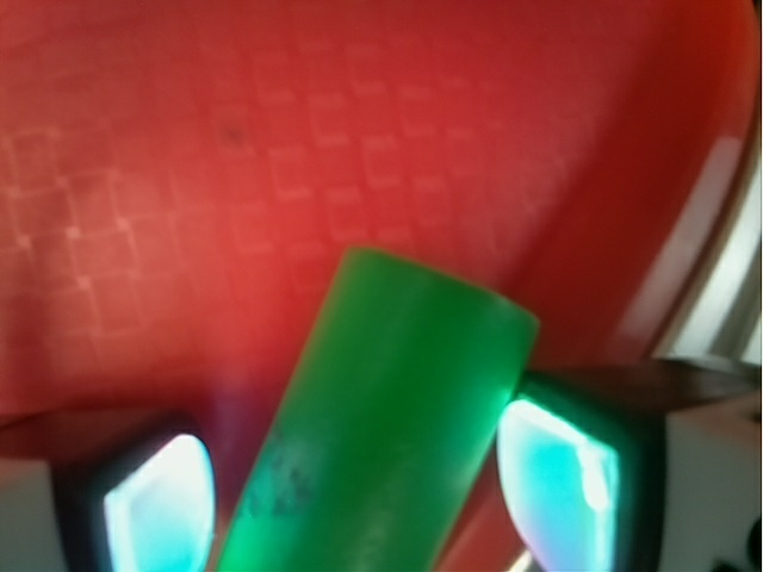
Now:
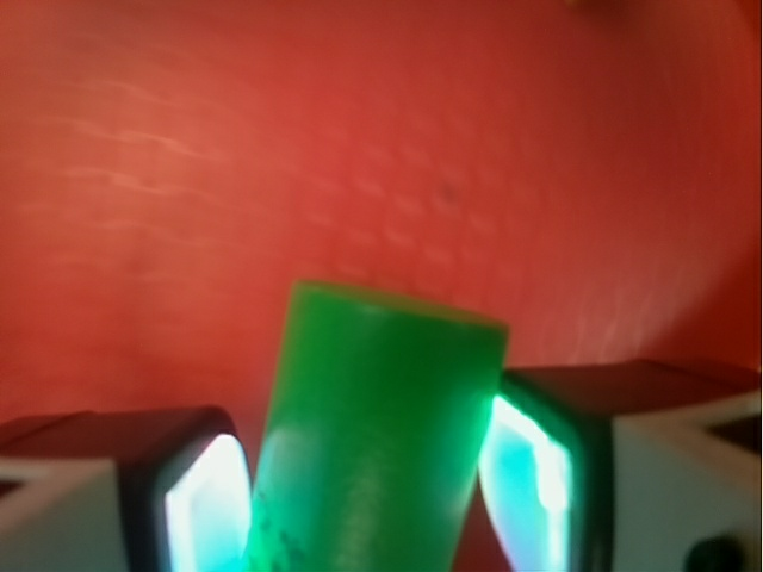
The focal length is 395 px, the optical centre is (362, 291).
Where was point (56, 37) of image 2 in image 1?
out of view
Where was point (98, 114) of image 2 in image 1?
out of view
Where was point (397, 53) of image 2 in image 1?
out of view
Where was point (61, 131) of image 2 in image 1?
out of view
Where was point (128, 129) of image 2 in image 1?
out of view
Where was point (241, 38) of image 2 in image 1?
out of view
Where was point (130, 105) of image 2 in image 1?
out of view
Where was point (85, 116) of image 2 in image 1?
out of view
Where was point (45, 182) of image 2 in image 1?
out of view
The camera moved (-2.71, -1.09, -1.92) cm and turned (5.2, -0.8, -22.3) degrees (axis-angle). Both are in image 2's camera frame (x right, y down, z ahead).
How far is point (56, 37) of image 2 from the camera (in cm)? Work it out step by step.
In image 1: out of view, so can't triangulate
Estimated depth ≈ 7.5 cm
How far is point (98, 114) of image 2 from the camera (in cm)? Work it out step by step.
In image 1: out of view, so can't triangulate
Estimated depth ≈ 7.8 cm
